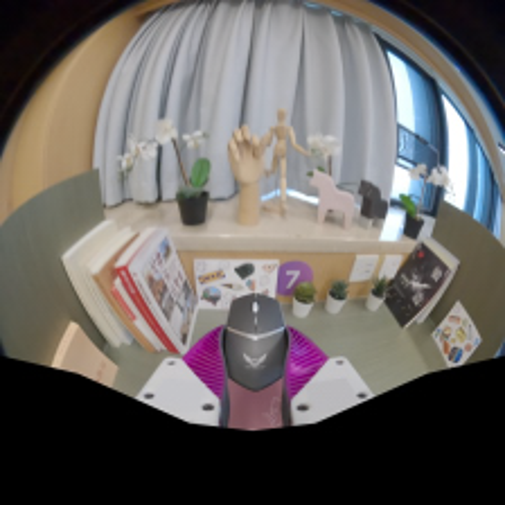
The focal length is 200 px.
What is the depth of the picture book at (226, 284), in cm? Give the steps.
Actual size ~ 20.9 cm
Edge pixels: (197, 284), (276, 284)
Size in pixels = 276 - 197 = 79 px
Depth = focal length * actual size / size in pixels = 200 * 20.9 / 79 = 52.9 cm
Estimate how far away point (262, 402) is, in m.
0.304
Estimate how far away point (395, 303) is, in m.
0.513
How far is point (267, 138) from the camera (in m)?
0.403
